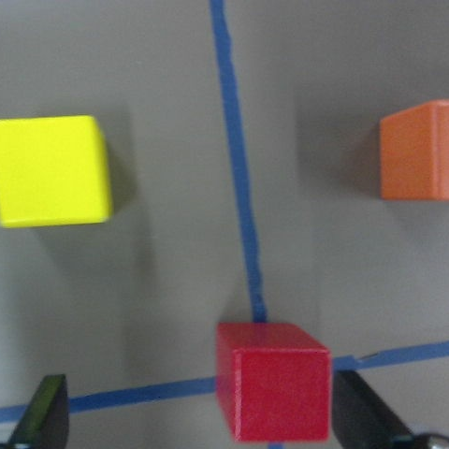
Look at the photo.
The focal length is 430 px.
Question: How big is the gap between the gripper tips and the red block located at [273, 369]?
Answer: Something like 71 mm.

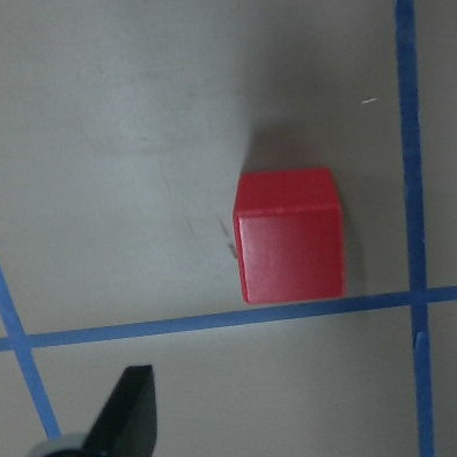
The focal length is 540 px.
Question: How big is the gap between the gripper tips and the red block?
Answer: Something like 93 mm.

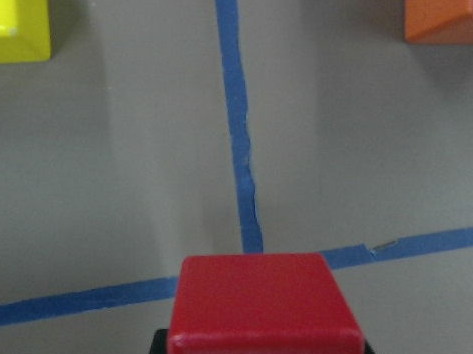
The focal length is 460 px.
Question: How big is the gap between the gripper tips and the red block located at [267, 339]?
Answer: Something like 46 mm.

